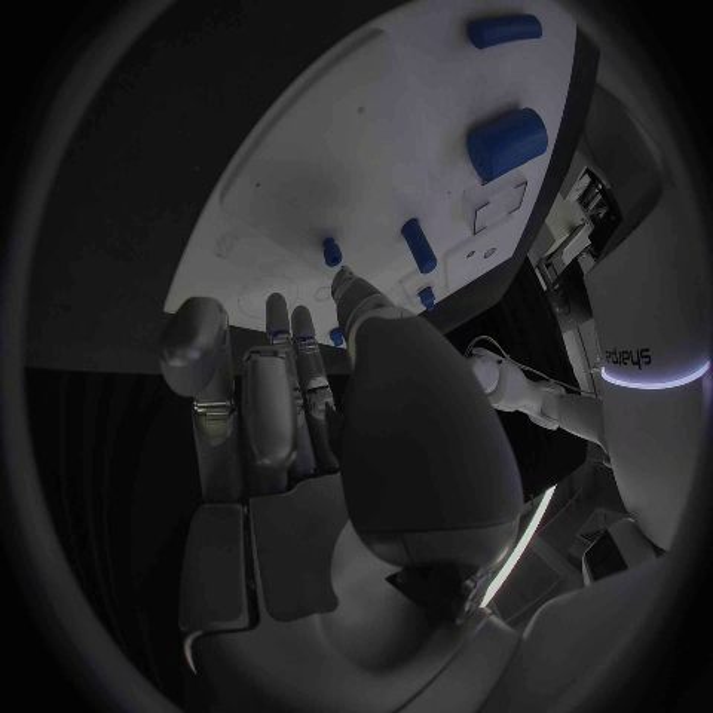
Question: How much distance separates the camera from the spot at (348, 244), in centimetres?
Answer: 15.0 cm

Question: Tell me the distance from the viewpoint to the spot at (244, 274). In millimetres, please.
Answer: 148 mm

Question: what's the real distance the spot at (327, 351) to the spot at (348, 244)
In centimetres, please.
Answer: 25.3 cm

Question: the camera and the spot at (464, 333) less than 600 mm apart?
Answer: no

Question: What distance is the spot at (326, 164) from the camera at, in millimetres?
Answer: 90 mm

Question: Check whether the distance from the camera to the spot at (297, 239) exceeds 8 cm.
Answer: yes

